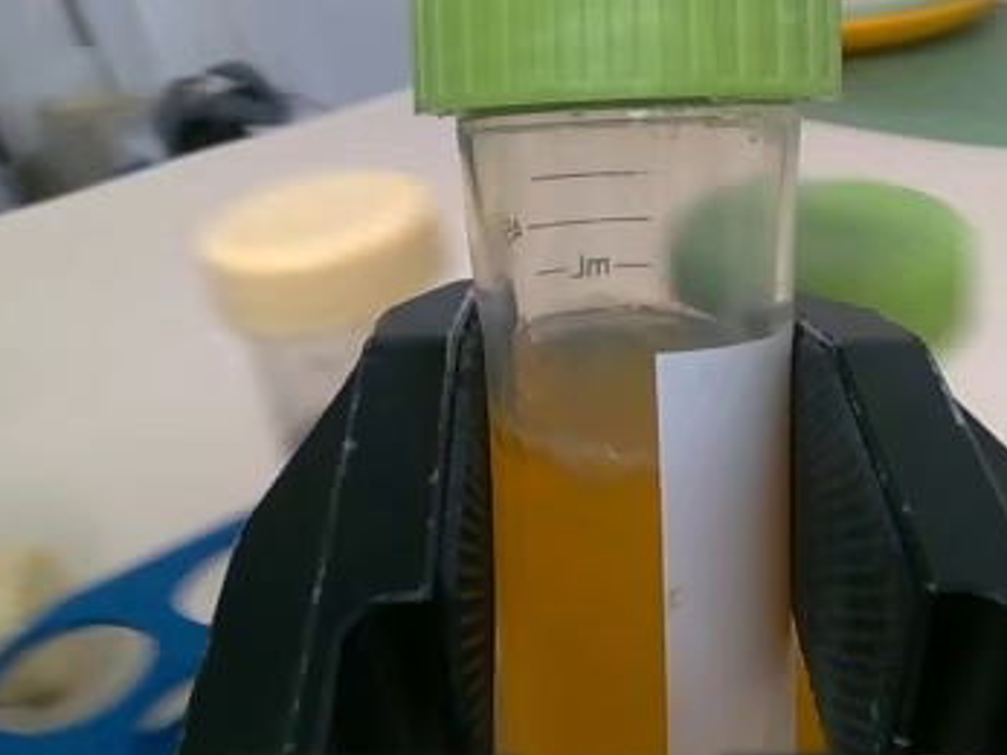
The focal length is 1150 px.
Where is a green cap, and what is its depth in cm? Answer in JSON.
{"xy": [636, 13], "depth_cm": 7.5}
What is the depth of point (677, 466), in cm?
8.3
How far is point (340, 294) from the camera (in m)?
0.148
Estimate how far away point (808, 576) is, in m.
0.083
